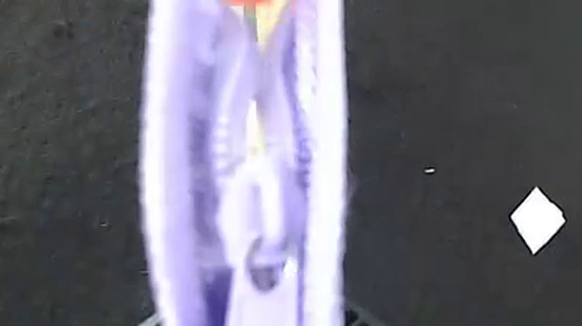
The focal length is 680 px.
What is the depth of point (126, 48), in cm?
29.9
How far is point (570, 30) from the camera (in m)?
0.338
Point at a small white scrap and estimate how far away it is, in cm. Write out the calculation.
Position in the image: (536, 220)
Edge pixels: (520, 236), (555, 201)
Apparent size = sqrt((555 - 520)^2 + (236 - 201)^2) = 49 px
True size: about 2.4 cm
Distance from the camera = focal length * true size / apparent size = 680 * 2.4 / 49 = 33.3 cm
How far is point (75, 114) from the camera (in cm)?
29.0
